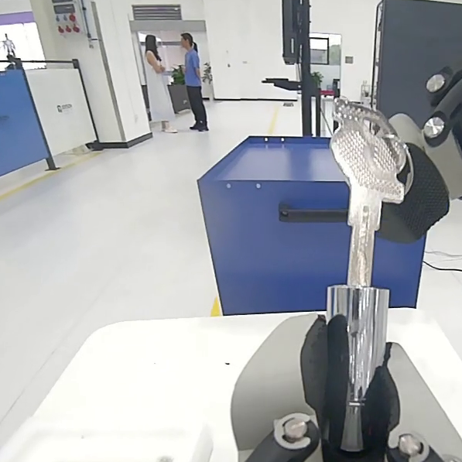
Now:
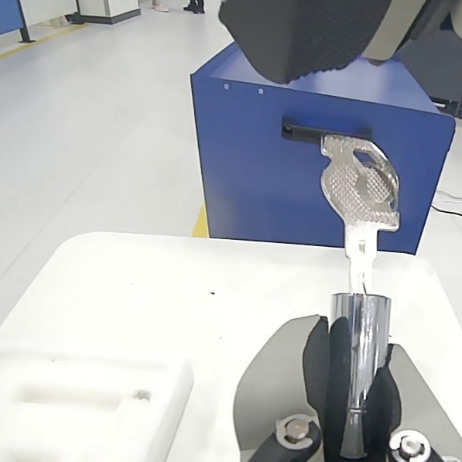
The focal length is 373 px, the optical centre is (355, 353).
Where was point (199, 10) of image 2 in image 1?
[203, 128]
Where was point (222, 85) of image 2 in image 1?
[225, 185]
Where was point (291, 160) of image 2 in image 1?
[291, 239]
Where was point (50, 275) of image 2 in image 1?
[80, 363]
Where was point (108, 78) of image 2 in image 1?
[127, 193]
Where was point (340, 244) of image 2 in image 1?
hidden
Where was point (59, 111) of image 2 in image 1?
[84, 226]
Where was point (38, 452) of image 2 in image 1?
out of view
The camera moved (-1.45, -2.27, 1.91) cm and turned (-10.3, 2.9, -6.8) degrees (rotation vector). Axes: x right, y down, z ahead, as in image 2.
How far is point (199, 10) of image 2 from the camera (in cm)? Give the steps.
In image 1: (203, 128)
Lens distortion: too large to triangulate
Estimated depth ≈ 492.5 cm
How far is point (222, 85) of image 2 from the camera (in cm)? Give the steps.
In image 1: (225, 185)
Lens distortion: too large to triangulate
Estimated depth ≈ 52.8 cm
